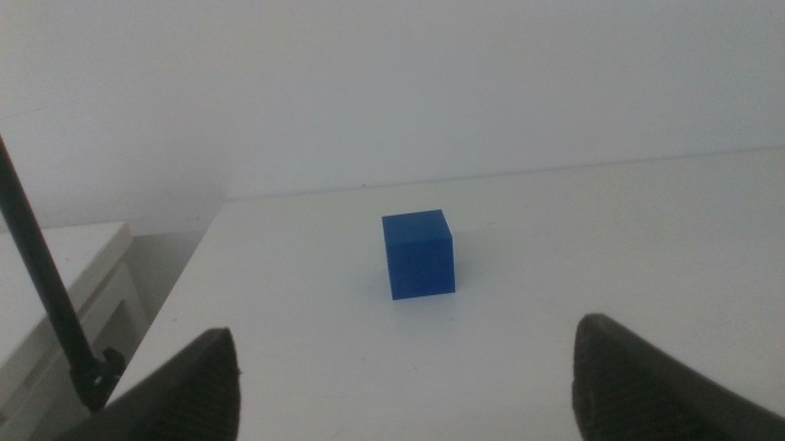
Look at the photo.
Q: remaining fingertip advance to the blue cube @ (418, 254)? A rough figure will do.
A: The blue cube @ (418, 254): 28 cm.
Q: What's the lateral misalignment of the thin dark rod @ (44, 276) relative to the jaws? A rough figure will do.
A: Maybe 26 cm left.
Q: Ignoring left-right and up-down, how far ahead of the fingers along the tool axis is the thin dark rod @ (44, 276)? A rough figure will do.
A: Around 27 cm to go.
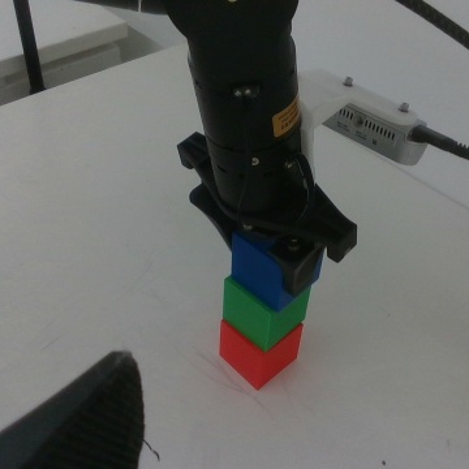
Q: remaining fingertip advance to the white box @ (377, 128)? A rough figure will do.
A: The white box @ (377, 128): 27 cm.
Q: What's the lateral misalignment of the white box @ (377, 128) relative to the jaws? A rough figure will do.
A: Maybe 5 cm right.
